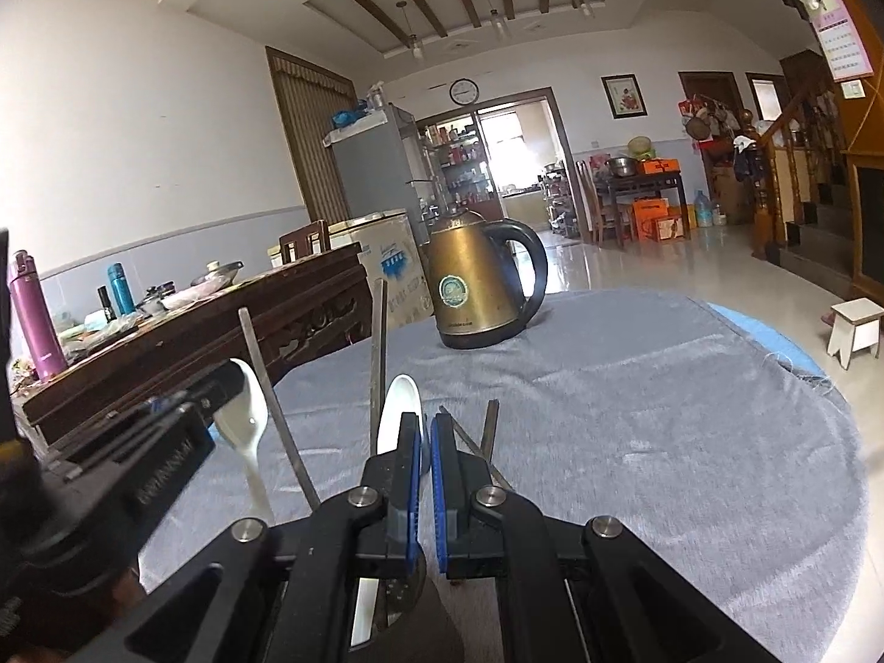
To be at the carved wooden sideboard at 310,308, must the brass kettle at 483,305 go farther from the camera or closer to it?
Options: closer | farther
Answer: farther
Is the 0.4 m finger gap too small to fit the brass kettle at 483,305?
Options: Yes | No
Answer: No
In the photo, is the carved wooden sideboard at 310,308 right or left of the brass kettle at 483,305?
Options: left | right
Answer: left
